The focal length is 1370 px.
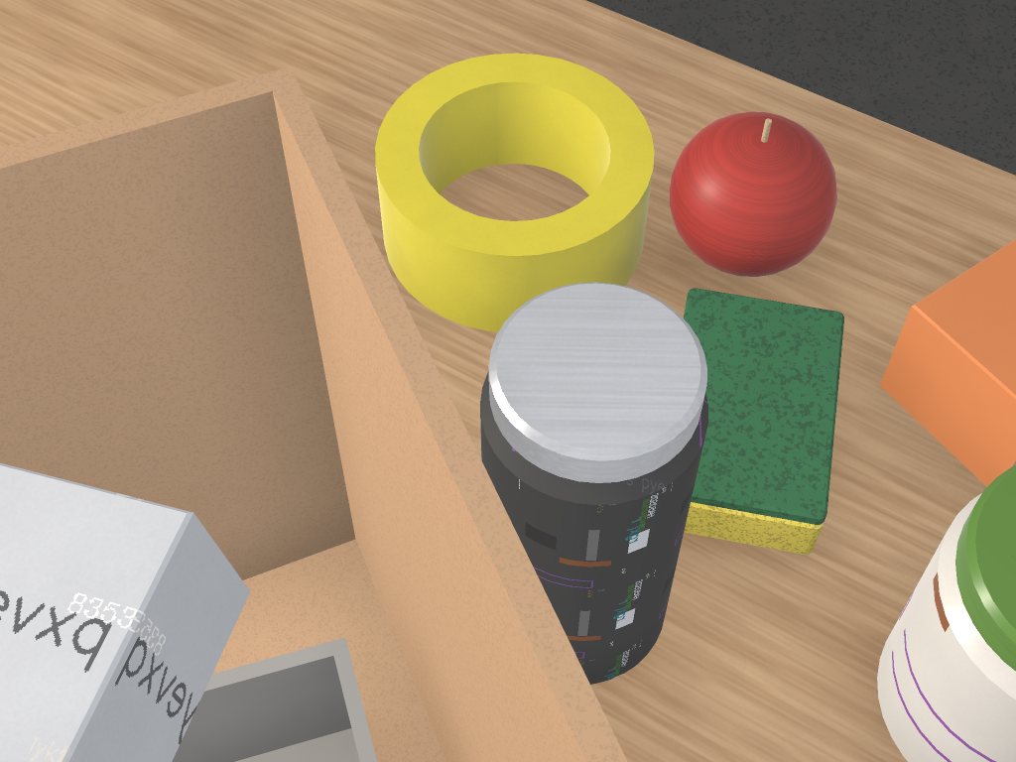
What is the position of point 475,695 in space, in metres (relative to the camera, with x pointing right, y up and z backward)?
(-0.008, -0.075, -0.328)

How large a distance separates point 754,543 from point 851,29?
156.7cm

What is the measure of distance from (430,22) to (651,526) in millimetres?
358

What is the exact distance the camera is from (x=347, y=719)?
0.445 metres

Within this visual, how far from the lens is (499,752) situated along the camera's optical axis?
1.055 feet

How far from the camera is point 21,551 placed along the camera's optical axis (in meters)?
0.262

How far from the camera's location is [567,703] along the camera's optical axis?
23.2cm

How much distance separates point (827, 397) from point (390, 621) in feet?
0.579

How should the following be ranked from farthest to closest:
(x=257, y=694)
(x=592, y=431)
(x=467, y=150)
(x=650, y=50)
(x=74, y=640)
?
(x=650, y=50)
(x=467, y=150)
(x=257, y=694)
(x=592, y=431)
(x=74, y=640)

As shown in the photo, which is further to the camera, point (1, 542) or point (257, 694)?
point (257, 694)

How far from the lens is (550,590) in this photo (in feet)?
1.332

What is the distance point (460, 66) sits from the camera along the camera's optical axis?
0.570 metres

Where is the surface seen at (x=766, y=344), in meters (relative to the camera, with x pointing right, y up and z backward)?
(0.096, 0.014, -0.512)

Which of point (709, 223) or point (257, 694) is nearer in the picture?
point (257, 694)

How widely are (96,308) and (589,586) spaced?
159 millimetres

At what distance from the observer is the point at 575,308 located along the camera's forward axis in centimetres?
37.2

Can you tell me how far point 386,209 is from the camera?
0.540 metres

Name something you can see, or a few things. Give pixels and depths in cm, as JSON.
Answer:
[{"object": "sponge", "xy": [765, 419], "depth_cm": 49.3}, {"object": "jar", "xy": [597, 457], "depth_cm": 34.6}]
